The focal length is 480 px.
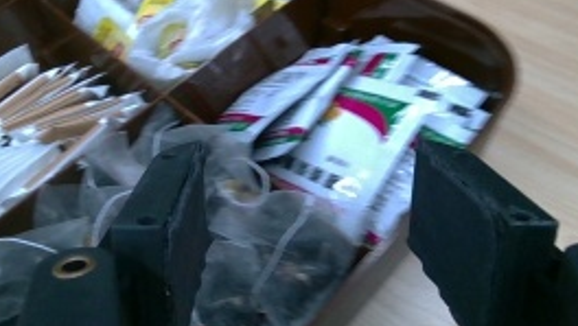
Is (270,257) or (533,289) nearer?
(533,289)

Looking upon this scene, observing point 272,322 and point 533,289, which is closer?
point 533,289

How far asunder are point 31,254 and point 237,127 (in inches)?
3.93

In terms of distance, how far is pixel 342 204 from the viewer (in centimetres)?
20.2

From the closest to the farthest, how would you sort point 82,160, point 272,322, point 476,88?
point 272,322 → point 82,160 → point 476,88

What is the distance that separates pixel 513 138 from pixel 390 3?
0.331 ft

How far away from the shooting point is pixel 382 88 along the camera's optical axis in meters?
0.228

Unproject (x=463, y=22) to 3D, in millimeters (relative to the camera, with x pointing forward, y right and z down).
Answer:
(234, 85, -69)

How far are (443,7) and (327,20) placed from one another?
0.258ft

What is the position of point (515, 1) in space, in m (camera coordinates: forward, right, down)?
(0.329, 0.156, -0.112)

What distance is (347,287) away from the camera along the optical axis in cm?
16.4

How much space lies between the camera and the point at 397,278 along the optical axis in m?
0.226

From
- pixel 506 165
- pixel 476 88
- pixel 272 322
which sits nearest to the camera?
pixel 272 322

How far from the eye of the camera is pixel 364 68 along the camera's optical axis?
24.3 cm

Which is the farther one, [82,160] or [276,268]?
[82,160]

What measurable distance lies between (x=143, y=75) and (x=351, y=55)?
0.105 m

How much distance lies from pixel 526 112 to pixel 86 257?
0.270 metres

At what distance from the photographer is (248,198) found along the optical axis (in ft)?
0.629

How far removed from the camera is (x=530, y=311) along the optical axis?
0.074m

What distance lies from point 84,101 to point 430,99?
174 millimetres

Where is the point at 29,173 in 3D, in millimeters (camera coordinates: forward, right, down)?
(204, -114, 5)

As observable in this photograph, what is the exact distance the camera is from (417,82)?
230 millimetres

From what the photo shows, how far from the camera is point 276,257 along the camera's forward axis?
17.9 cm
